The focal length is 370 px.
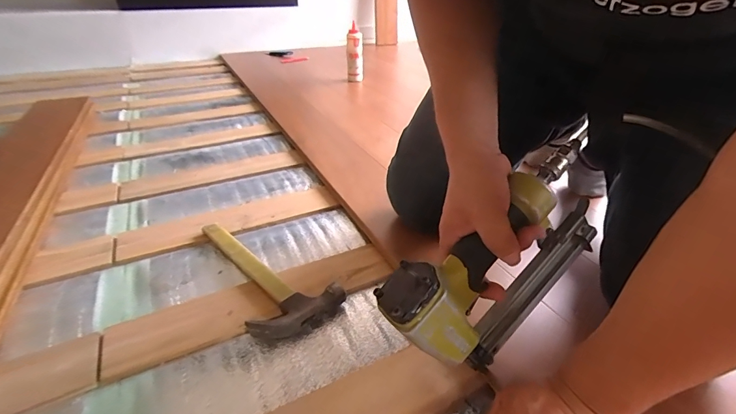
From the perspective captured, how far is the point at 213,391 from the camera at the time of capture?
1.352ft

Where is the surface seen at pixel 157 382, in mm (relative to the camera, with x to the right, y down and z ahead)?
(-237, 198, 424)

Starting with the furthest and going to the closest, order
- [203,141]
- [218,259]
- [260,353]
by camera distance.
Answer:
[203,141] > [218,259] > [260,353]

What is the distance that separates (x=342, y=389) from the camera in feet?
1.376

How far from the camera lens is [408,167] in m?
0.587

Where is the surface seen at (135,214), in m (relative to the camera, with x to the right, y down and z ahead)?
(-0.447, 0.015, 0.723)

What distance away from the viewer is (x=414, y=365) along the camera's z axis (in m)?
0.431

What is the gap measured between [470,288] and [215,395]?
299mm

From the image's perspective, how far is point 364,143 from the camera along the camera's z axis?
976mm

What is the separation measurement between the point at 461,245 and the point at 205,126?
99.5 cm

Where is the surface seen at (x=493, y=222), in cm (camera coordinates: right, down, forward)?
(11.4, 1.4, 33.7)

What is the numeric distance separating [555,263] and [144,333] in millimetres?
506

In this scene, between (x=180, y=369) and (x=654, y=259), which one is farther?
(x=180, y=369)

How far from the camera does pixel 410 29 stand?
215.7 centimetres

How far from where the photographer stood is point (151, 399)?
0.407 m

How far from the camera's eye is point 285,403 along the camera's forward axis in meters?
0.405

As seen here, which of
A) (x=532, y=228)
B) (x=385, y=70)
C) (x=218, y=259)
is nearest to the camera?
(x=532, y=228)

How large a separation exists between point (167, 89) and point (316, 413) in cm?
151.3

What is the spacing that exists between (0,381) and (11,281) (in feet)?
0.536

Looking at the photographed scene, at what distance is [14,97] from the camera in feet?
4.395

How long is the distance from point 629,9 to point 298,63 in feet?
5.998

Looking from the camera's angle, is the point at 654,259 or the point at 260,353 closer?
the point at 654,259

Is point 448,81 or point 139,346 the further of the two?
point 139,346
